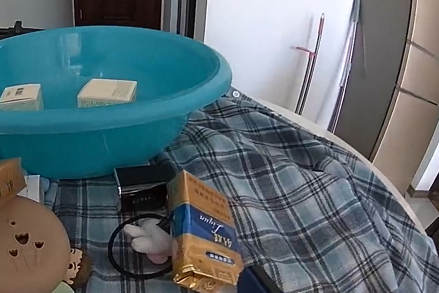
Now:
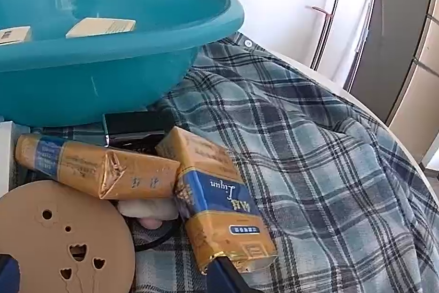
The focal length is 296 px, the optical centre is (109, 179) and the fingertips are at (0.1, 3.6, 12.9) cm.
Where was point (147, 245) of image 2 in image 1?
[150, 275]
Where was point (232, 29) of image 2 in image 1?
[220, 94]
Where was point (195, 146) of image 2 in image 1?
[194, 185]
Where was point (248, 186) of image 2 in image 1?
[238, 224]
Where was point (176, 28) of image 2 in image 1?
[173, 96]
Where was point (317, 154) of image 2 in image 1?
[298, 192]
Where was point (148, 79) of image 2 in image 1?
[151, 139]
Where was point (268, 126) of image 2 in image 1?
[255, 172]
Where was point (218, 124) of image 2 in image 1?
[211, 173]
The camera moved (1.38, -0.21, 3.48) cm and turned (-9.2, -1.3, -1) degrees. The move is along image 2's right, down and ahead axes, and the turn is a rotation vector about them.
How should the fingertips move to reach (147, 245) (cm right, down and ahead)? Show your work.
Match in image 1: (150, 275)
Lens distortion: too large to triangulate
Depth by eye ≈ 15.9 cm
Right of the camera = (x − centre x) × depth / focal length = (147 − 109) × 15.9 / 296 = 2.0 cm
Down from the camera = (y − centre y) × depth / focal length = (245 − 179) × 15.9 / 296 = 3.5 cm
From the fingertips = (right, down, depth) − fingertips = (2.0, 3.5, 15.9) − (0.1, 3.6, 12.9) = (1.9, -0.1, 3.0) cm
Would closing now pinch that exact spot? no
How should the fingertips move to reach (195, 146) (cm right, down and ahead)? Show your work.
Match in image 1: (194, 185)
Lens distortion: small
With the camera's turn undone = (194, 185) rotated by (9.2, 1.3, 1) degrees = (202, 139)
Parallax in x = 202 − 195 = 7 px, too small to triangulate
Depth by eye ≈ 15.9 cm
Right of the camera ≈ 4.8 cm
Down from the camera ≈ -1.9 cm
From the fingertips = (right, down, depth) − fingertips = (4.8, -1.9, 15.9) − (0.1, 3.6, 12.9) = (4.7, -5.5, 3.0) cm
Would closing now pinch that exact spot? no
